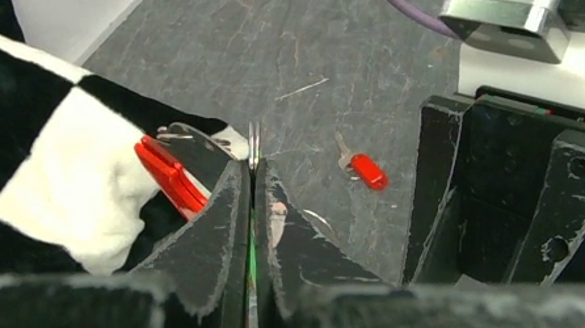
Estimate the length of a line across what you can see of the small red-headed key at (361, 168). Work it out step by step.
Actual size ≈ 6.3 cm
Edge pixels: (341, 151), (385, 187)
Size in the image = sqrt((385 - 341)^2 + (187 - 151)^2) = 57 px
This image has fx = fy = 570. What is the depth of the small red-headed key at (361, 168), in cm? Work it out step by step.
Depth = focal length * actual size / size in the image = 570 * 6.3 / 57 = 63.0 cm
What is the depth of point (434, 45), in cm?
69.6
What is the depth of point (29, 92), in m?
0.526
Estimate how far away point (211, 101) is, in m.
0.712
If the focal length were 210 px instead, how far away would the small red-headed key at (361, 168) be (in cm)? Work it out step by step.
Depth = focal length * actual size / size in the image = 210 * 6.3 / 57 = 23.2 cm
